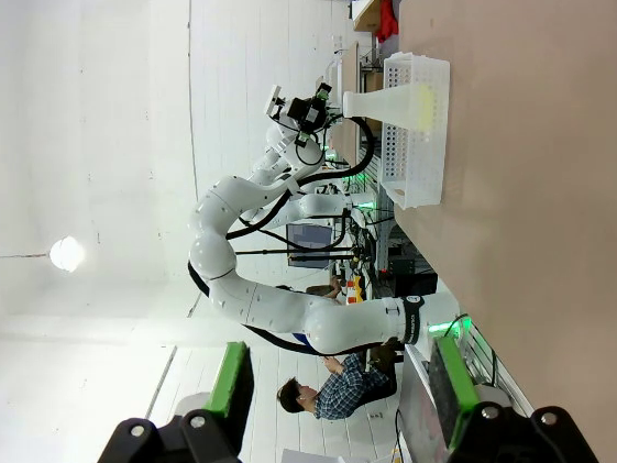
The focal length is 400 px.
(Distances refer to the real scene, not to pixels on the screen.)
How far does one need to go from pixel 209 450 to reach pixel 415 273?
7.250ft

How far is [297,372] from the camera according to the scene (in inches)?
130.43

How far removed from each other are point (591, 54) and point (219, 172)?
4.242 metres

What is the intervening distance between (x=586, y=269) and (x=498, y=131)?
246 millimetres

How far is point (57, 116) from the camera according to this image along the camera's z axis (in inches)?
145.08

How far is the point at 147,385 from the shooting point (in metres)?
3.001

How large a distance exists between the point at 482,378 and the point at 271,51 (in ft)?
13.053

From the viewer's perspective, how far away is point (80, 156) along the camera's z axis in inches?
152.96

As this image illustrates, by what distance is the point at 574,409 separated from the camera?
316 millimetres

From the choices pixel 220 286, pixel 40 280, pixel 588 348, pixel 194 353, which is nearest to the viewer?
pixel 588 348

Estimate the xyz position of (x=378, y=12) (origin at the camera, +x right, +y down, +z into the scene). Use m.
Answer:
(0.735, -2.381, 3.818)

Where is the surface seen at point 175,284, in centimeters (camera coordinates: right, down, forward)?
(-161.9, 62.8, 461.6)

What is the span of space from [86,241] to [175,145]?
1553mm

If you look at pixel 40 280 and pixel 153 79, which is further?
pixel 40 280

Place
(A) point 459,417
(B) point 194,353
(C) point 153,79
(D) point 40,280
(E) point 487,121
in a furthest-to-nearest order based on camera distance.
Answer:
1. (D) point 40,280
2. (C) point 153,79
3. (B) point 194,353
4. (E) point 487,121
5. (A) point 459,417

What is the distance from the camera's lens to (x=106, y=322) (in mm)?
3742

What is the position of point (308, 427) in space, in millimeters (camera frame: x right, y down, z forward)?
(-11, 1445, 2697)

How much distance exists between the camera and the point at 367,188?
222.8cm

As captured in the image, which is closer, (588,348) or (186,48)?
(588,348)

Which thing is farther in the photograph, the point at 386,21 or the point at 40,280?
the point at 40,280

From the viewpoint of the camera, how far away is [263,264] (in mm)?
4397

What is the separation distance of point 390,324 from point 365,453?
204.7 cm

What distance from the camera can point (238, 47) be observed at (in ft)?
12.800
